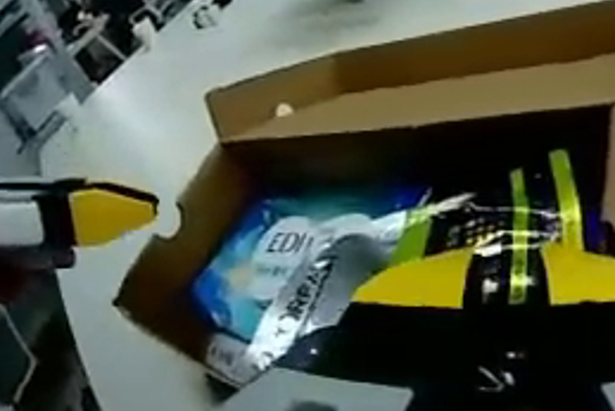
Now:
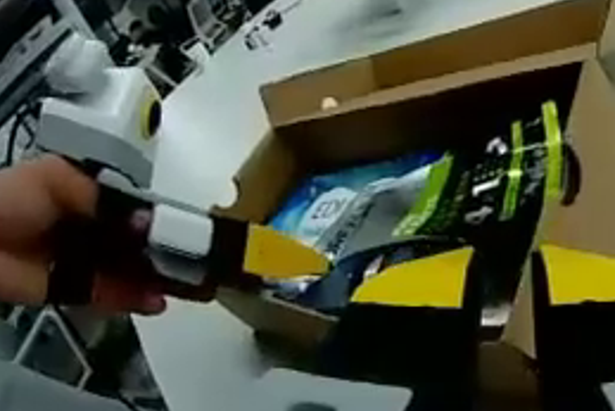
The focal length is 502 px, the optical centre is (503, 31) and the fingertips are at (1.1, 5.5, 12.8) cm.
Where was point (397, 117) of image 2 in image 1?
[366, 141]
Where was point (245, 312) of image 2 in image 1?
[195, 353]
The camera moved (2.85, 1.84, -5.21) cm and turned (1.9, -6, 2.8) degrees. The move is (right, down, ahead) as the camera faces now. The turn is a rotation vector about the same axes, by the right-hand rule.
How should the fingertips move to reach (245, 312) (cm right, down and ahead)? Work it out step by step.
Same point in image 1: (195, 353)
Lens distortion: too large to triangulate
Estimated depth ≈ 26.6 cm
Right of the camera ≈ -17.4 cm
Down from the camera ≈ 18.9 cm
From the fingertips = (right, down, depth) - fingertips = (-17.4, 18.9, 26.6) - (1.1, 5.5, 12.8) = (-18.5, 13.4, 13.8) cm
Between the fingers? no
